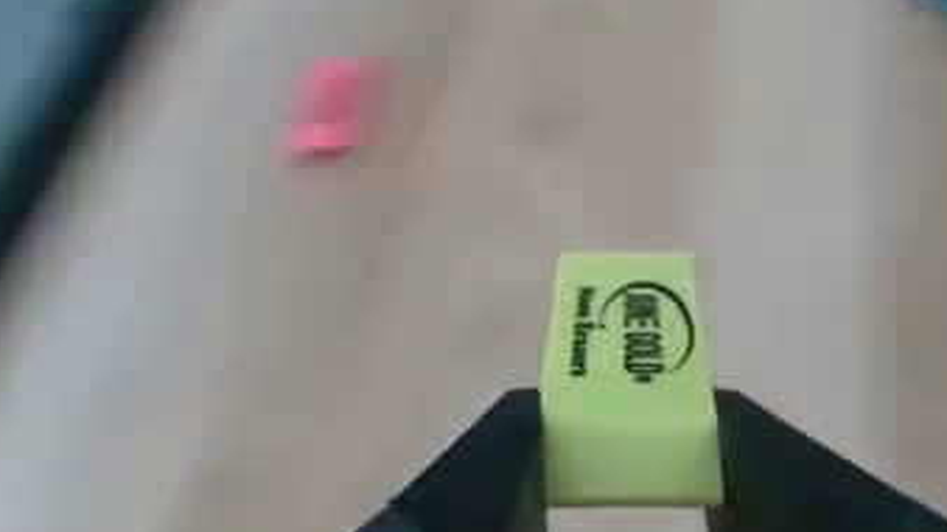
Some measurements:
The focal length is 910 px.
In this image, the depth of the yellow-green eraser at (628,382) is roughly 10.5 cm.
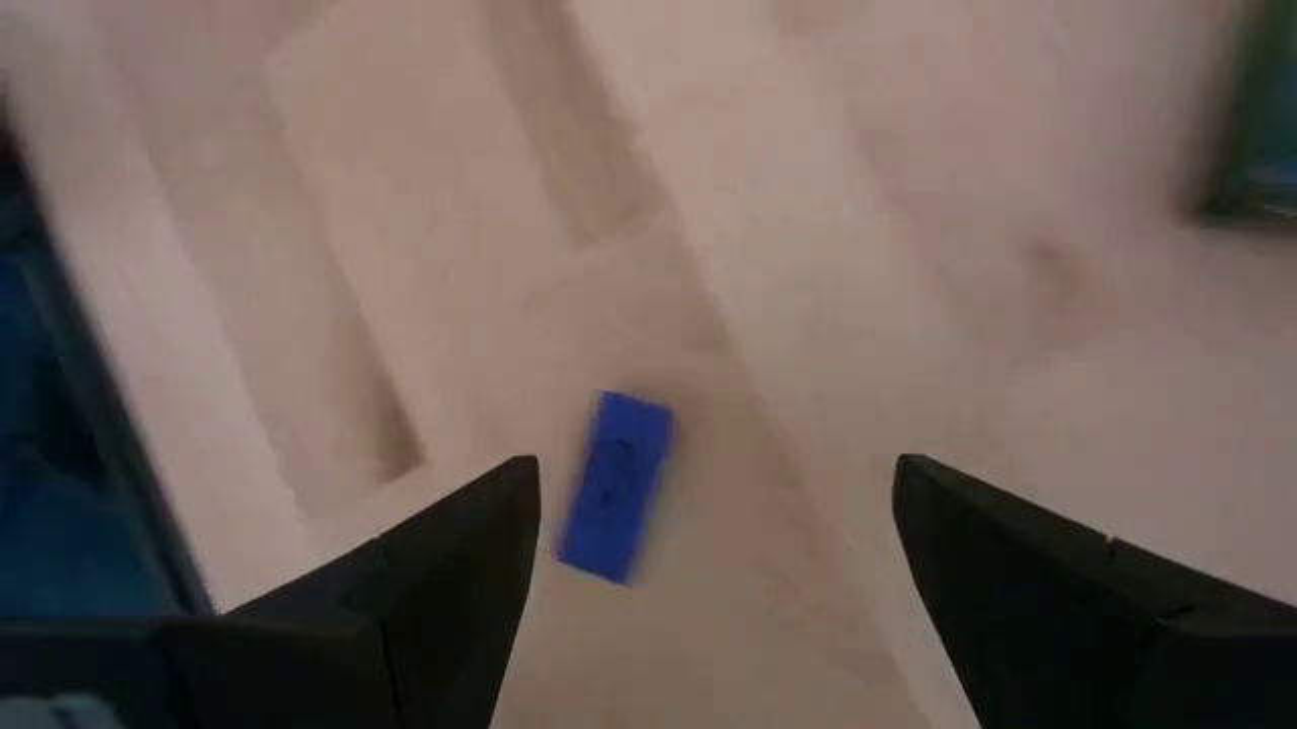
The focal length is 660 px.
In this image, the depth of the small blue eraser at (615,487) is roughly 17.0 cm.
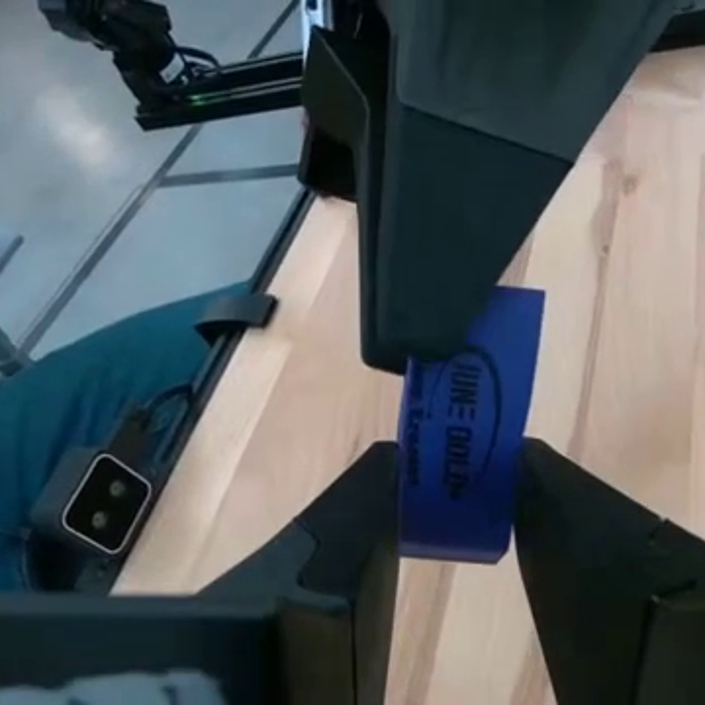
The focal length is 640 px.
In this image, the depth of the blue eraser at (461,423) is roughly 9.9 cm.
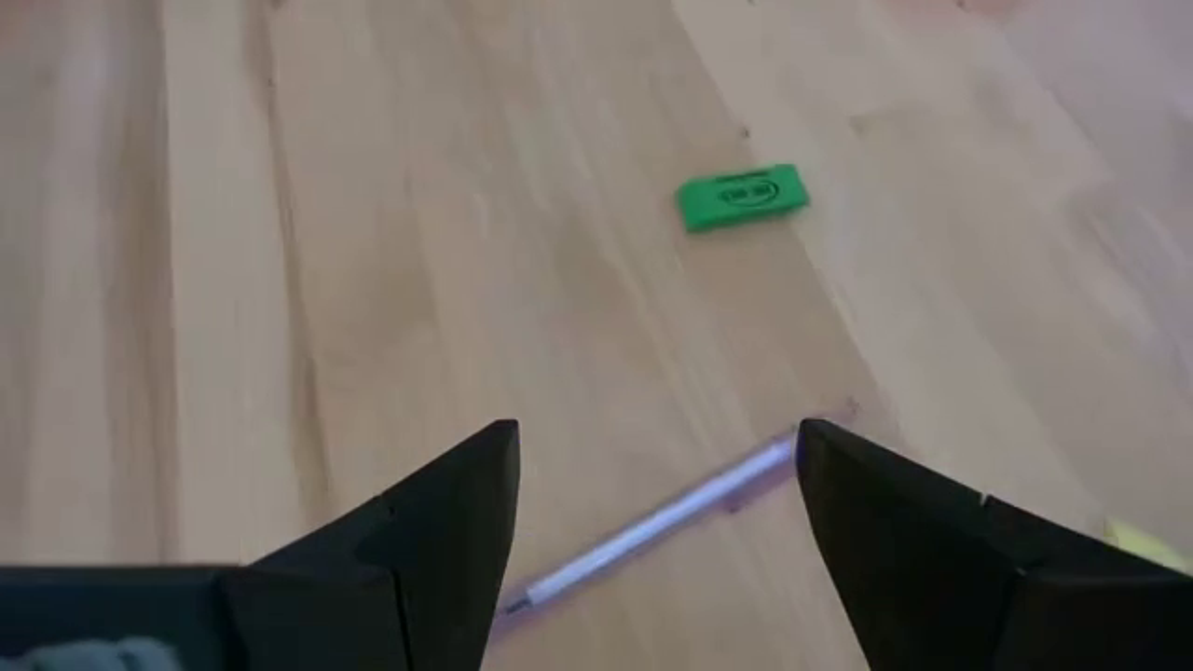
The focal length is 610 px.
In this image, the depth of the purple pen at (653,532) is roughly 18.5 cm.
